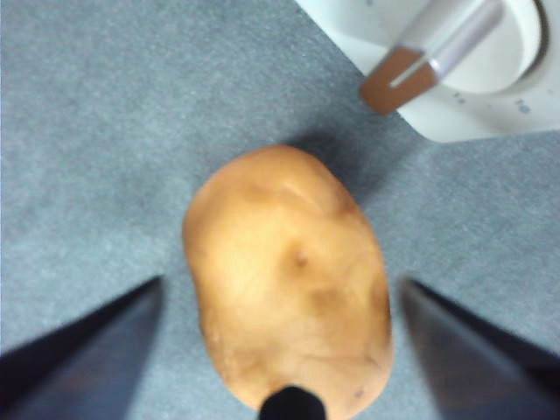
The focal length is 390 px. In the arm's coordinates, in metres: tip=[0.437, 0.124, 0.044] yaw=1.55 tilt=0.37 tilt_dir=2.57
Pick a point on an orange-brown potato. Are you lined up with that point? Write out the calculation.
Orange-brown potato: pixel (289, 272)
Going straight down, the gripper lands at: (286, 284)
Error right in the picture ≈ -0.006 m
Error up in the picture ≈ 0.011 m
Picture right, in the arm's axes = (cos(yaw), sin(yaw)) = (cos(1.55), sin(1.55)) = (0.021, 1.000)
Picture up, in the arm's axes = (-sin(yaw), cos(yaw)) = (-1.000, 0.021)
Move = error right × picture right + error up × picture up = -0.006 × (0.021, 1.000) + 0.011 × (-1.000, 0.021) = (-0.011, -0.006) m
Goal = tip + move = (0.437, 0.124) + (-0.011, -0.006) = (0.426, 0.118) m
Length of the move = √((-0.011)² + (-0.006)²) = 0.013 m
Lined up (within 0.02 m)? 0.013 < 0.02, so yes
